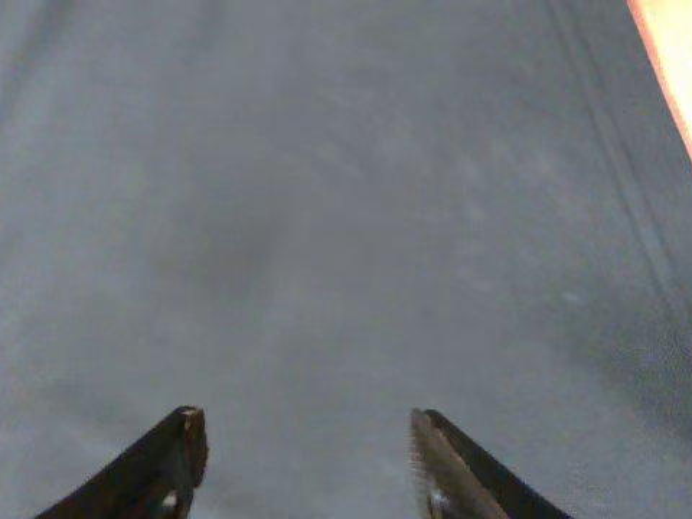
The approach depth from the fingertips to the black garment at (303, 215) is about 10.8 centimetres.
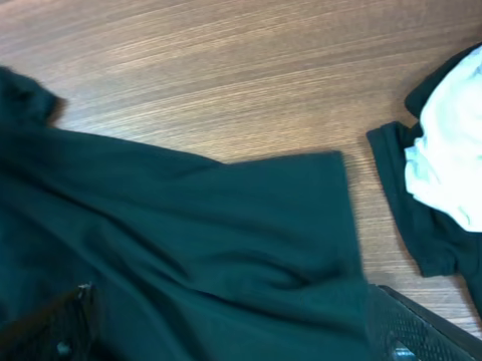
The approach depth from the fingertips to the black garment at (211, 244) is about 20.8 centimetres.
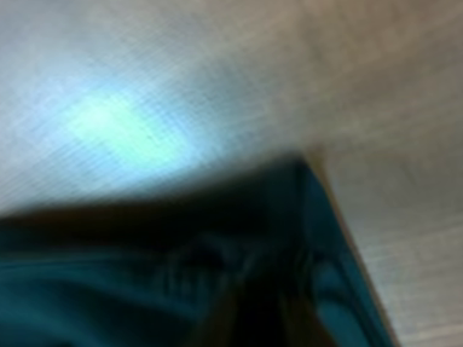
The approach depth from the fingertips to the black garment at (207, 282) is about 8.7 centimetres.
